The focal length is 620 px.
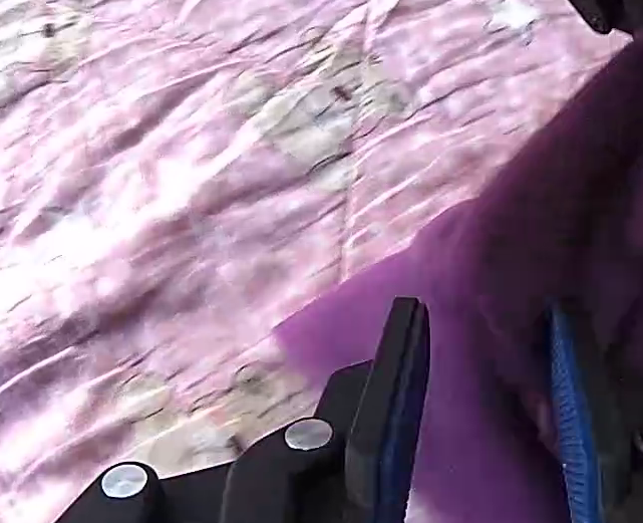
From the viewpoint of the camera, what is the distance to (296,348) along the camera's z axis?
0.628 ft

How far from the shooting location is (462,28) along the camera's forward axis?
24.6 centimetres

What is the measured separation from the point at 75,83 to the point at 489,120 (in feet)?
0.571

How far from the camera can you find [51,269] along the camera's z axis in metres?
0.215

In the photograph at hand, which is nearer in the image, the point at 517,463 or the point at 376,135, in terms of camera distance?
the point at 517,463

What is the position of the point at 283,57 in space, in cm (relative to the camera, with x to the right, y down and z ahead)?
(-1.8, -8.1, 24.1)

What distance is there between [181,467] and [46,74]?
16.7 cm

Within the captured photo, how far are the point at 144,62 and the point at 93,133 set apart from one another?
36 millimetres

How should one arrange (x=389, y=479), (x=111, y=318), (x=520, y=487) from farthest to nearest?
(x=111, y=318)
(x=520, y=487)
(x=389, y=479)

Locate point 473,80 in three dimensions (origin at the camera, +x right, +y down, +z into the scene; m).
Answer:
(0.061, -0.074, 0.238)

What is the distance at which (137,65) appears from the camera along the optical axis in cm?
24.0

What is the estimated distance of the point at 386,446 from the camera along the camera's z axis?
8.5cm

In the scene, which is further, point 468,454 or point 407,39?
point 407,39

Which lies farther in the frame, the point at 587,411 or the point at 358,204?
the point at 358,204

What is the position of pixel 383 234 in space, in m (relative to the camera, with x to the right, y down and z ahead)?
(0.022, -0.010, 0.218)

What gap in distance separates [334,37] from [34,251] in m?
0.149

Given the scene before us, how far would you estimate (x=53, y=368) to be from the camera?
0.664ft

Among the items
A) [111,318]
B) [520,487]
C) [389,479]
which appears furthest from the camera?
[111,318]

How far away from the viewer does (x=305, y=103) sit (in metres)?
0.236

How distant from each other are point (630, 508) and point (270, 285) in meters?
0.156

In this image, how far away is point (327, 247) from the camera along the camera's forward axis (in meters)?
0.217

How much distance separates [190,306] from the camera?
0.687ft

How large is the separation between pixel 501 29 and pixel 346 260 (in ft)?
0.408
